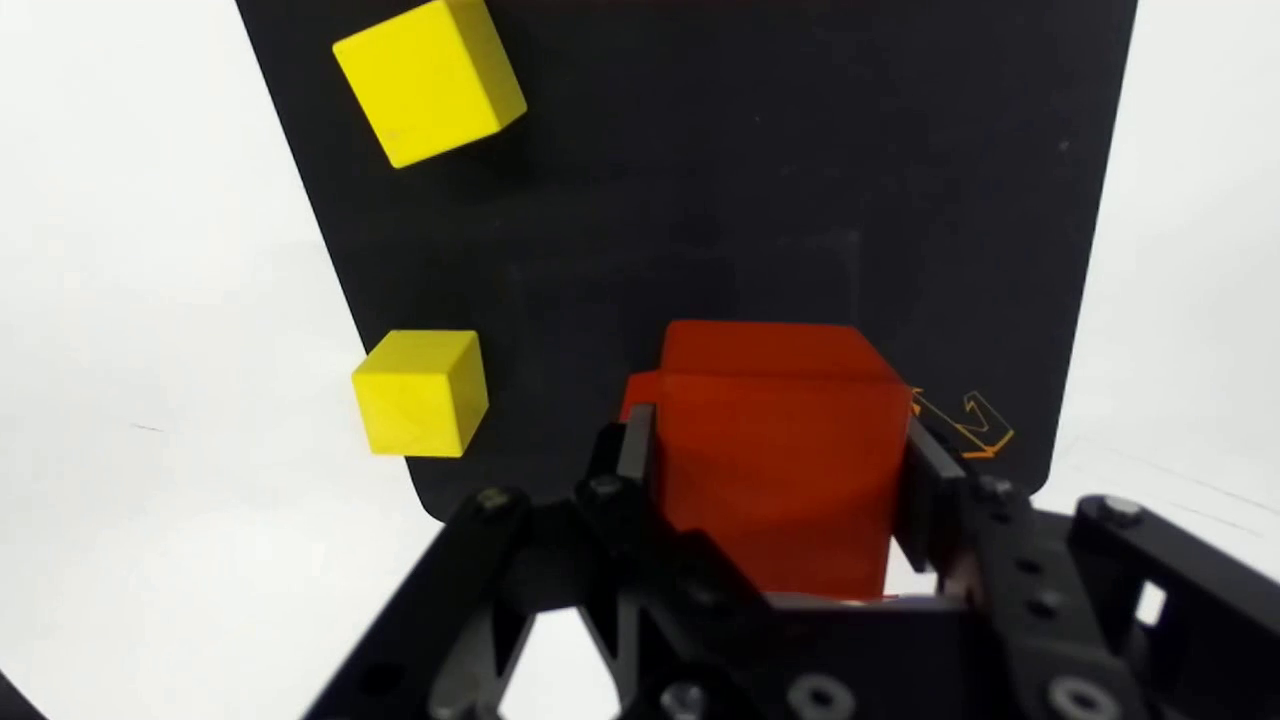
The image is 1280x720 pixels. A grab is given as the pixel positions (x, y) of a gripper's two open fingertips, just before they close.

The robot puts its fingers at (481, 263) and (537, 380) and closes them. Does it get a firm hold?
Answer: No

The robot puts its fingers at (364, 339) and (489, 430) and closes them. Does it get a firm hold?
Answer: Yes

